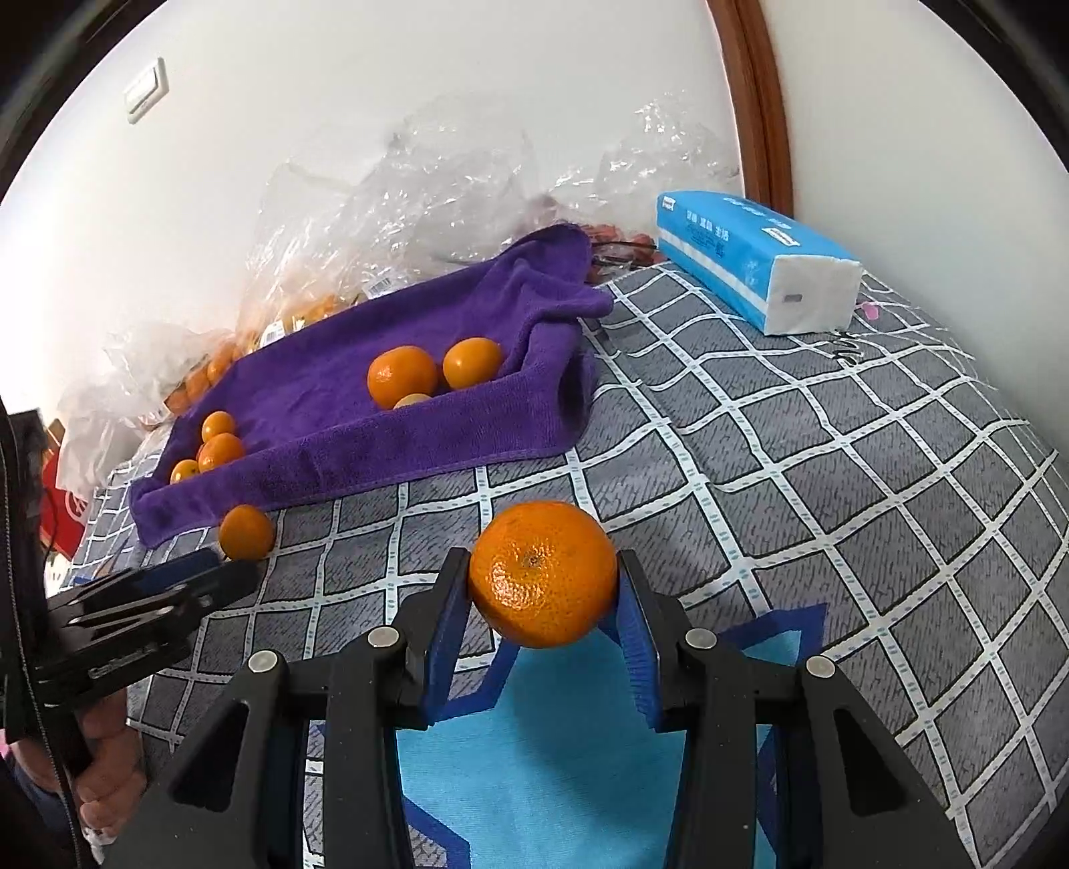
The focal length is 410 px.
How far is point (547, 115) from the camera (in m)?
0.367
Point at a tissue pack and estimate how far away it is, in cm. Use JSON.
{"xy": [792, 282], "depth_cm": 18.9}
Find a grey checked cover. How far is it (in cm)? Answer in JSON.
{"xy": [859, 474], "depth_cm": 13.4}
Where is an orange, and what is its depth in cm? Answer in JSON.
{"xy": [543, 571], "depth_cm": 9.9}
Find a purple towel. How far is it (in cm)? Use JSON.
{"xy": [328, 436], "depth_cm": 18.6}
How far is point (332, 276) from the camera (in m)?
0.394
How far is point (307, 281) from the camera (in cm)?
38.9
